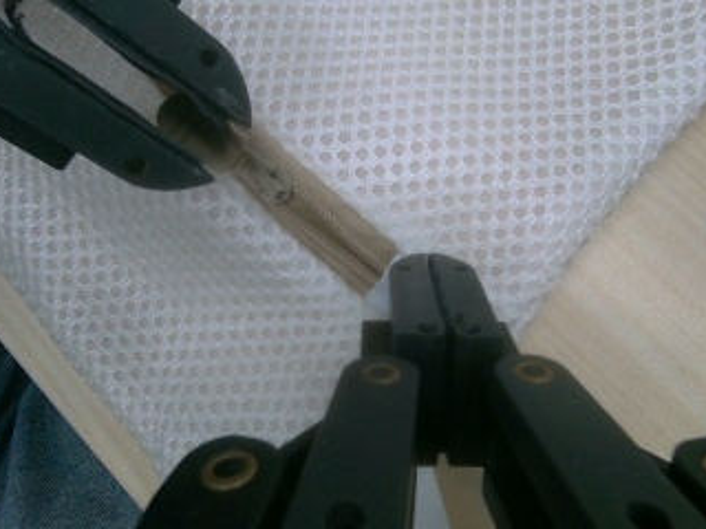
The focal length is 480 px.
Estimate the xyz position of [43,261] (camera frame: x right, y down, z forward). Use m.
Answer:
(-0.077, -0.001, 0.125)

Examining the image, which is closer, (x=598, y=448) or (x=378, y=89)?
(x=598, y=448)

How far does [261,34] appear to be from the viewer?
0.123 m

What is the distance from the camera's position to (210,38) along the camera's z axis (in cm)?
7.9

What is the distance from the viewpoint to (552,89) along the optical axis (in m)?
0.111

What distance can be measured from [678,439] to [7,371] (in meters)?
0.263

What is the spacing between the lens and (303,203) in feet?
0.376

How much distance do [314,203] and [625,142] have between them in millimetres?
74

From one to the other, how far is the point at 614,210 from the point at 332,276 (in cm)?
6.7

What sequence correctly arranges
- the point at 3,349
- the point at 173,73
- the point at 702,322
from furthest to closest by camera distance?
the point at 3,349 → the point at 702,322 → the point at 173,73

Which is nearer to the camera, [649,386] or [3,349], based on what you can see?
[649,386]

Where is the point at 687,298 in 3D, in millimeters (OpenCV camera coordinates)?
(76, 8, 104)

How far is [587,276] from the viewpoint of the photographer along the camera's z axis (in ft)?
0.354

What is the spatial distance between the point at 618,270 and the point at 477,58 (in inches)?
2.40

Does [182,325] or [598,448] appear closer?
[598,448]

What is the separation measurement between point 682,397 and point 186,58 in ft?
0.398

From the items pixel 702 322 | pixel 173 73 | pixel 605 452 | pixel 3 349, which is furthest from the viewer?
pixel 3 349

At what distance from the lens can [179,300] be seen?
0.119m

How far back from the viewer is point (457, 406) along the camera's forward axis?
0.067m

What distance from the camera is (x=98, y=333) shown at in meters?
0.121

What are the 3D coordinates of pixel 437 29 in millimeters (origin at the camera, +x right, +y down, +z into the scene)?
(21, -58, 117)

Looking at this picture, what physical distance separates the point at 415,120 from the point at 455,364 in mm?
70

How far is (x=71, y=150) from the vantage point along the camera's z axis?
0.080m
